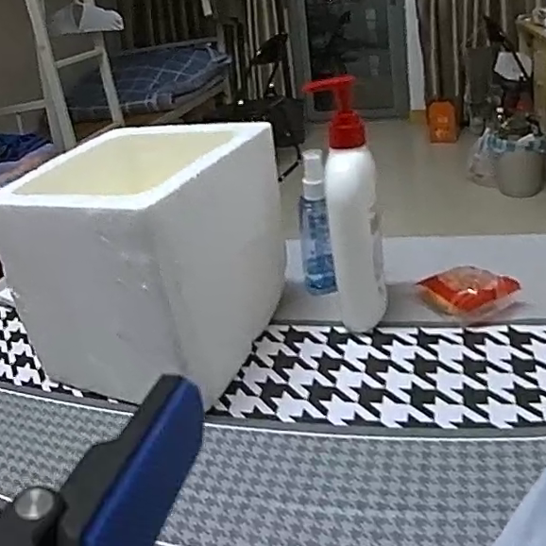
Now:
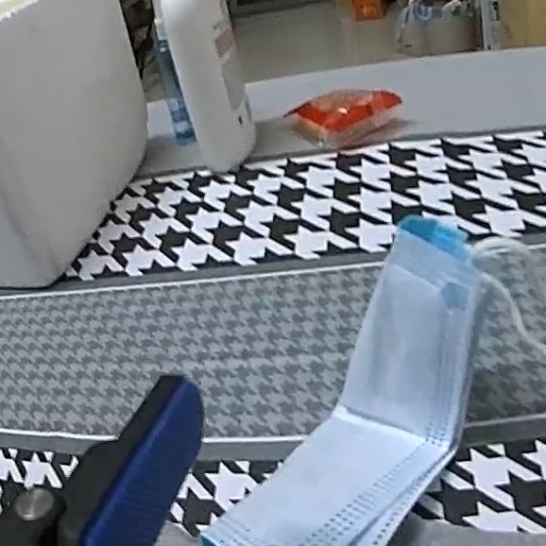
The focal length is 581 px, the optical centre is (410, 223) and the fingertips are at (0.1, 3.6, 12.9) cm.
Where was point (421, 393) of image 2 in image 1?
out of view
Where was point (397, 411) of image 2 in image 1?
out of view
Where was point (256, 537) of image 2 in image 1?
out of view
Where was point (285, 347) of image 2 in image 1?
[434, 504]
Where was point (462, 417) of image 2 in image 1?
out of view
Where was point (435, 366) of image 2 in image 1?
out of view
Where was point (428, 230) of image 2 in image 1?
out of view
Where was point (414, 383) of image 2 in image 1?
out of view
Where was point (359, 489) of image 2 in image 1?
out of view
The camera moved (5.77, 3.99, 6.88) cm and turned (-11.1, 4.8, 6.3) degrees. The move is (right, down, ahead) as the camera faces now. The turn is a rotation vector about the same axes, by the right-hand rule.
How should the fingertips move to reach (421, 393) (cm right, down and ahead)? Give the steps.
Same point in image 1: out of view, so can't triangulate
Estimated depth ~ 19.4 cm
Right of the camera = (x - centre x) * depth / focal length = (421 - 410) * 19.4 / 581 = 0.4 cm
Down from the camera = (y - centre y) * depth / focal length = (393 - 223) * 19.4 / 581 = 5.7 cm
From the fingertips = (right, down, depth) - fingertips = (0.4, 5.7, 19.4) - (0.1, 3.6, 12.9) = (0.3, 2.1, 6.5) cm
Is that point where the fingertips would close? no
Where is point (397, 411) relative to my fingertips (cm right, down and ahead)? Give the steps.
Same point in image 1: out of view, so can't triangulate
Estimated depth ~ 20.3 cm
Right of the camera ~ -0.5 cm
Down from the camera ~ 6.8 cm
From the fingertips = (right, down, depth) - fingertips = (-0.5, 6.8, 20.3) - (0.1, 3.6, 12.9) = (-0.6, 3.2, 7.4) cm
Is that point where the fingertips would close? no
